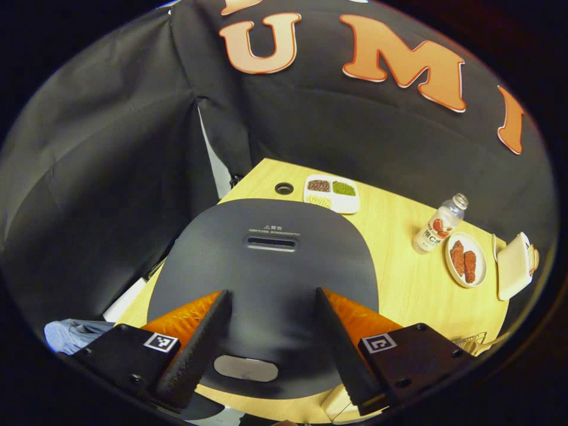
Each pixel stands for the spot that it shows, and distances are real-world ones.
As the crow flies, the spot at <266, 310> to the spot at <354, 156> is 60.3 centimetres.
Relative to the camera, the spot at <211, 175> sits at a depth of 105.4 centimetres.
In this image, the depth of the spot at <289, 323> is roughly 13.5 centimetres.
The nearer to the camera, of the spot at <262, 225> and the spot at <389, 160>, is the spot at <262, 225>.
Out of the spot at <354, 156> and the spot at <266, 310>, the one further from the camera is the spot at <354, 156>.
